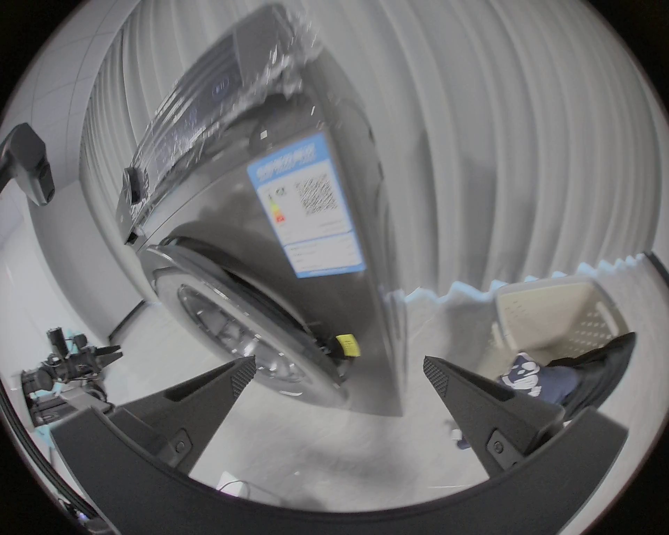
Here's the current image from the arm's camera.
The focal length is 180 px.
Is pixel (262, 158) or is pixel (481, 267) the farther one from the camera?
pixel (481, 267)
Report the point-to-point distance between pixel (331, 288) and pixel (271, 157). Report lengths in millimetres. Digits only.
125
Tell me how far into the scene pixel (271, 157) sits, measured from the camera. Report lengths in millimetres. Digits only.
115
